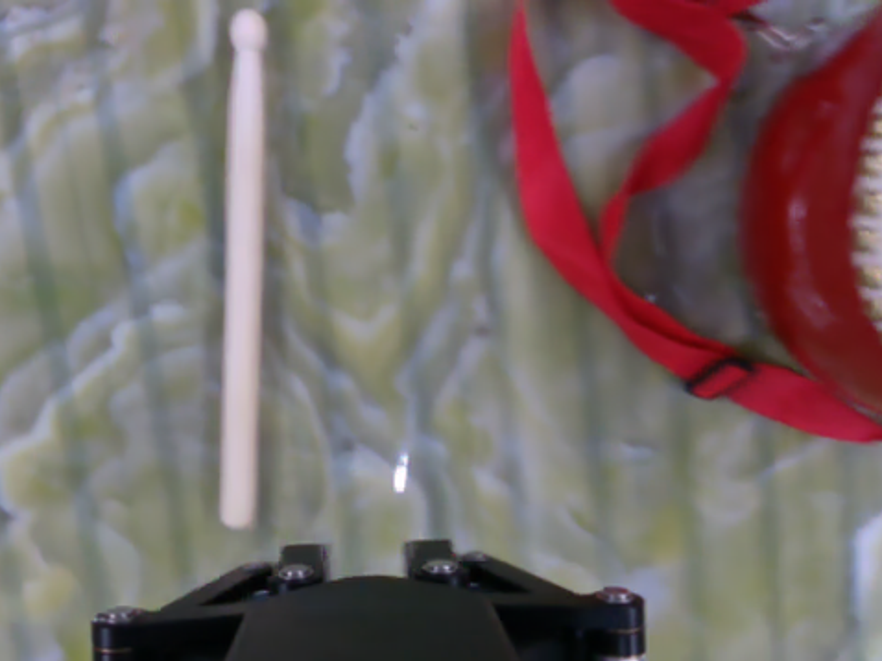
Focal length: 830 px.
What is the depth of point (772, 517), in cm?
39.9
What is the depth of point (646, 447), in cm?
39.1
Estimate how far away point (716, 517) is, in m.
0.398
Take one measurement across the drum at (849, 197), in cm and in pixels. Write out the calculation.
Physical size ≈ 13.8 cm
Edges: (849, 41), (849, 401)
Size in pixels = 401 − 41 = 360 px
